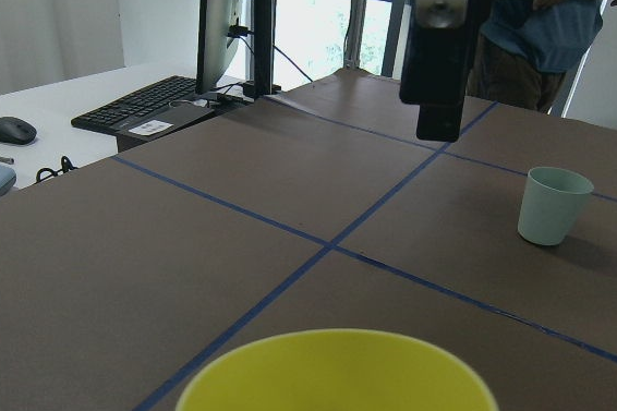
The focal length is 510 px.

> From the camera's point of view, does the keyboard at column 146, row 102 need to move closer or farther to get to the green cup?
closer
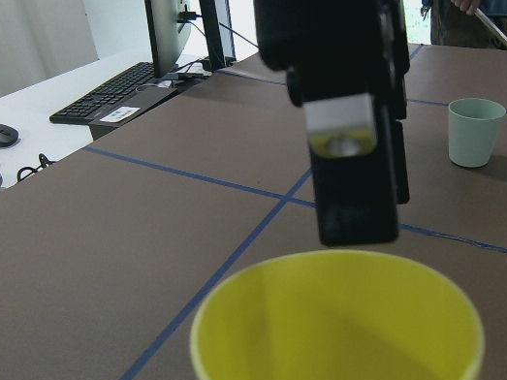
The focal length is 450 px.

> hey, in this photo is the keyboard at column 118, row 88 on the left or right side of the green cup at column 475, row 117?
left
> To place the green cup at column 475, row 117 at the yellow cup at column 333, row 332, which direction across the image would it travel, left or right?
left
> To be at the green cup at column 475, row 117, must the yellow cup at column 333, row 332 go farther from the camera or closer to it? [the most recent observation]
farther
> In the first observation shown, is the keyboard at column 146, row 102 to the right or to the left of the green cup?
left
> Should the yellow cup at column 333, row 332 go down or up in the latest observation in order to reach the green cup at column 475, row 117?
up
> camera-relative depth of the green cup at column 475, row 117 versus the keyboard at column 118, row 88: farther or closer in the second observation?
closer
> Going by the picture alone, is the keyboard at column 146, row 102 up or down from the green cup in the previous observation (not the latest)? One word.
up
